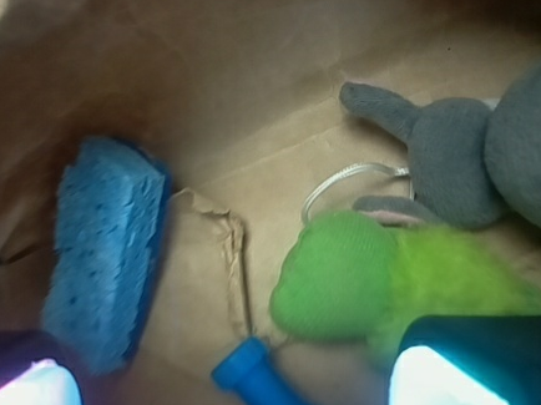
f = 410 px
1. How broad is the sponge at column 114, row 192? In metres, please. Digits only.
0.032
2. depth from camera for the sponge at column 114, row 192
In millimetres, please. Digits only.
125
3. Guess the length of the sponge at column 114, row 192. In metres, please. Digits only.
0.070
